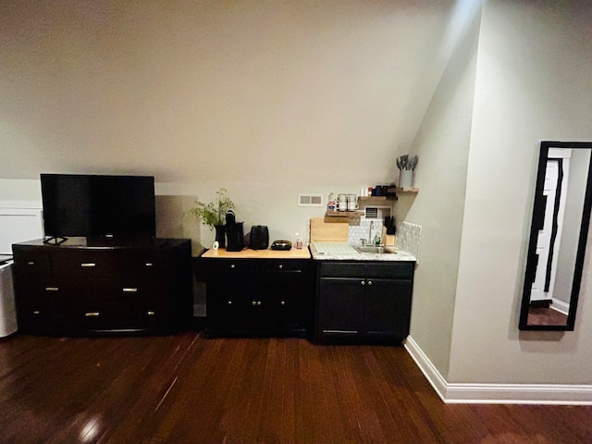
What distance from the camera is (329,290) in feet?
8.29

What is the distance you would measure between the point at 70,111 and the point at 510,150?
341 cm

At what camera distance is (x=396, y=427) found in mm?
1692

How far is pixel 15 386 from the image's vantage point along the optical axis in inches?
78.0

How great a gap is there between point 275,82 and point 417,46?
1.06m

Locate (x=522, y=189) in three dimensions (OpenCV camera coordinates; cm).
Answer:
(144, -21, 176)

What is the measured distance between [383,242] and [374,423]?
5.71 feet

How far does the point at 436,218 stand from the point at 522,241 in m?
0.54

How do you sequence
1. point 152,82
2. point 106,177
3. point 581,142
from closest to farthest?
point 581,142, point 152,82, point 106,177

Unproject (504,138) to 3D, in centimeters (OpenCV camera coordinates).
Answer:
(131, -52, 173)

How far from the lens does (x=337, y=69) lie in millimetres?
2084

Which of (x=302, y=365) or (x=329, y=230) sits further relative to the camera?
(x=329, y=230)

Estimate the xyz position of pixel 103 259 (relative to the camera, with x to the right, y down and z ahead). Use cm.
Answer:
(-177, 34, 254)

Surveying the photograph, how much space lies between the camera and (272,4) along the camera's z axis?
5.79 ft

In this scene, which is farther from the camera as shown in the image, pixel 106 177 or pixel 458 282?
pixel 106 177

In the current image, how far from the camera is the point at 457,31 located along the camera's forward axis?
1874mm

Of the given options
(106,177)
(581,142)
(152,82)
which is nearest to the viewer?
(581,142)

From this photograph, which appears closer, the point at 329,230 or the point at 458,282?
the point at 458,282

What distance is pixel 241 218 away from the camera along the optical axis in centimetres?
307

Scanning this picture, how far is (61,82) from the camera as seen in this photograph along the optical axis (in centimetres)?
221

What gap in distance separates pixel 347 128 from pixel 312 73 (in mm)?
592

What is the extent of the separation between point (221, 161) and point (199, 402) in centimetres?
207

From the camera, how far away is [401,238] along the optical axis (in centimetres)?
282
